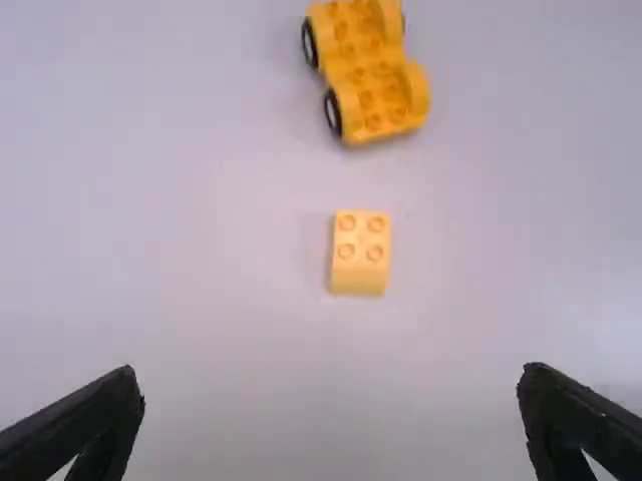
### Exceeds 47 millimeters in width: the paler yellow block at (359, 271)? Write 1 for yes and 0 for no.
0

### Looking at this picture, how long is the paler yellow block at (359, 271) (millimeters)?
48

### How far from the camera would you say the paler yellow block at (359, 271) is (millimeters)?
217

